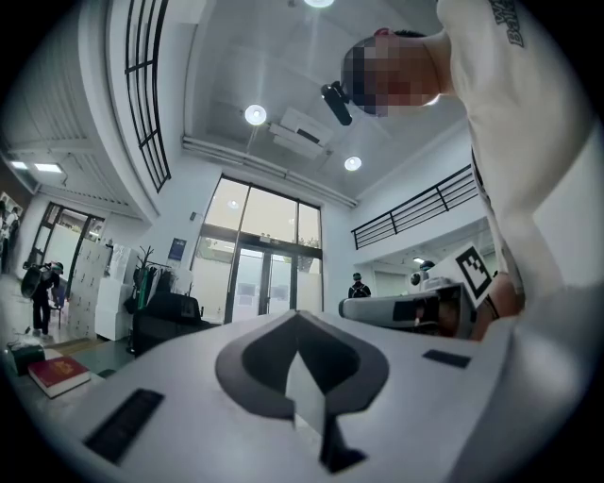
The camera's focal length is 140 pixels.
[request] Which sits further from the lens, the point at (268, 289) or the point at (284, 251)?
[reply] the point at (284, 251)
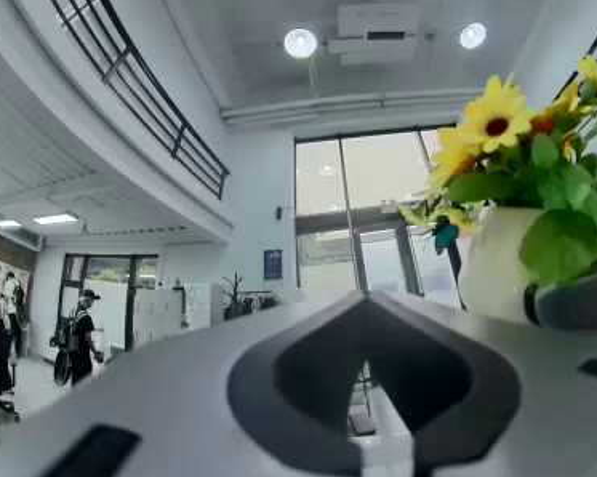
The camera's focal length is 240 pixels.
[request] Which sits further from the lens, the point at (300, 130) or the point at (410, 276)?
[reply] the point at (300, 130)
